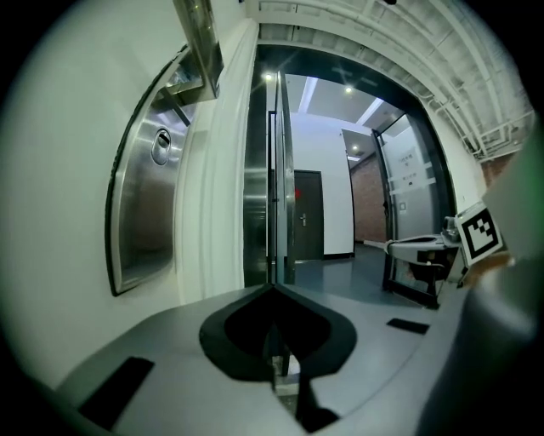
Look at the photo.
- farther from camera: the spot at column 301, row 226 than the spot at column 381, row 291?
- yes
- How far into the scene is the spot at column 316, row 189, counting from the camera in meters? No need to be exact. Reply in plain English.
- The spot at column 316, row 189 sits 3.3 m from the camera.
- Does the spot at column 208, row 215 appear closer to the camera than the spot at column 169, row 291 in this picture?
- no
- Tell me the distance between the camera and the spot at column 317, row 156. Give it in meters. No need to be exact. Reply in plain English.
- The camera's distance to the spot at column 317, row 156 comes out to 3.3 m.
